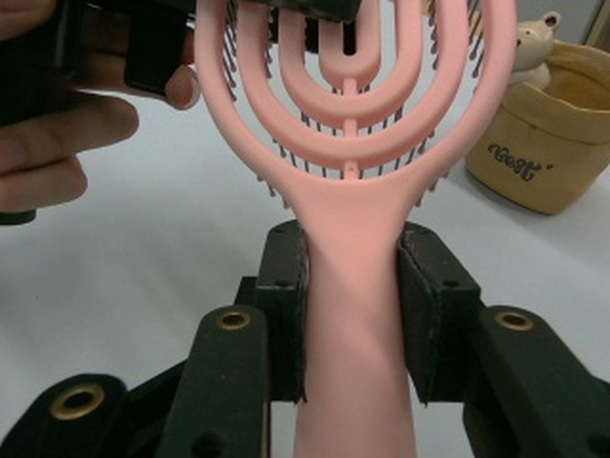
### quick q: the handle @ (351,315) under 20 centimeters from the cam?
yes

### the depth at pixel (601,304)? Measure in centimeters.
21.7

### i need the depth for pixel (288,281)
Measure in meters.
0.077

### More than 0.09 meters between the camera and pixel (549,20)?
yes

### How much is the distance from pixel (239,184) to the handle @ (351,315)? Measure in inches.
8.7

